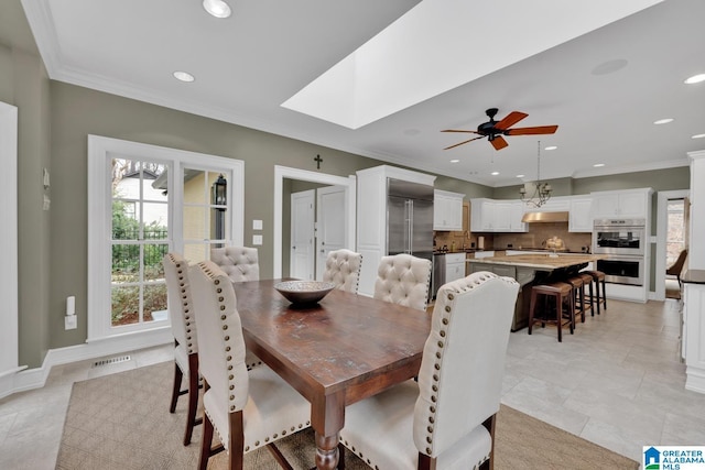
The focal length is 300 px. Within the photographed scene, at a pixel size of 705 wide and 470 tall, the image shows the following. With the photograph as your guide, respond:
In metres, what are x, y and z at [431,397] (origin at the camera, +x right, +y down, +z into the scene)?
(0.24, 0.50, 0.93)

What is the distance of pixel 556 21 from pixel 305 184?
4.79 metres

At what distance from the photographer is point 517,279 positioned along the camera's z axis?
3.84 metres

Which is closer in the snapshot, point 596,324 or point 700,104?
point 700,104

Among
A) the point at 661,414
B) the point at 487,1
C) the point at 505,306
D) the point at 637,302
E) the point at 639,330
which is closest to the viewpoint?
the point at 505,306

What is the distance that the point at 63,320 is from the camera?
2717mm

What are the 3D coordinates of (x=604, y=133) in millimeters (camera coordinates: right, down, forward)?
(3454, -1391, 4125)

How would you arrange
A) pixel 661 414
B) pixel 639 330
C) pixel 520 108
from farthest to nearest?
1. pixel 639 330
2. pixel 520 108
3. pixel 661 414

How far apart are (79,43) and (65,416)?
269cm

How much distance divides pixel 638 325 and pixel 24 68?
7145 mm

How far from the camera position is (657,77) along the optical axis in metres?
2.65

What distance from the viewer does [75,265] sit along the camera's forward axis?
2752 mm

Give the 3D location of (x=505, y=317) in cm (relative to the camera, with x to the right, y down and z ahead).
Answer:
(55, 30, 109)

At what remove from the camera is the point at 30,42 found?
7.09ft

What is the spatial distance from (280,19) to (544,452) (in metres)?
3.14

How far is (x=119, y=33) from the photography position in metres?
2.20

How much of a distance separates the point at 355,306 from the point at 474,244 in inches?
262

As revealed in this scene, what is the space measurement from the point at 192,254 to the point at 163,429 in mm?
2039

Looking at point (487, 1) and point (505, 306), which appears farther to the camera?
point (487, 1)

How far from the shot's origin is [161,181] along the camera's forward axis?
3250 millimetres

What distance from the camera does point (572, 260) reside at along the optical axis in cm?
432

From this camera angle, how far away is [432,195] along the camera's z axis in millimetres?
5492
